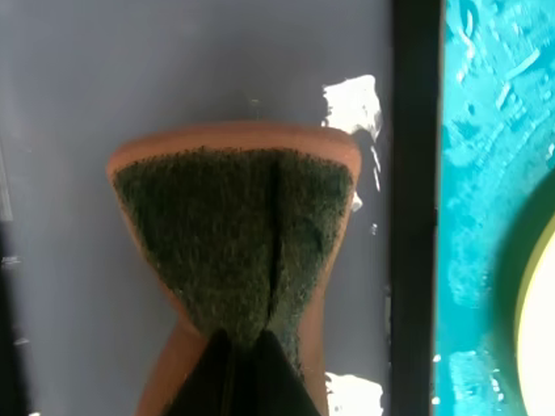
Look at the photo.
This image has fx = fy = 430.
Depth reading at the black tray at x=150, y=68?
I'd estimate 16.9 cm.
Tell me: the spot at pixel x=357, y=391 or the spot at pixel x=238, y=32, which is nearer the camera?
the spot at pixel x=238, y=32
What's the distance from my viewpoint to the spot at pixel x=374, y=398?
19.4 cm.
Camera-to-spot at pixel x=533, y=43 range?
Approximately 16.5 cm.
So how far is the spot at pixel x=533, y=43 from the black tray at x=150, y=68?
That's roughly 14.8 cm.
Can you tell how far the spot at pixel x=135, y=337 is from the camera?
That's 19.4 cm.
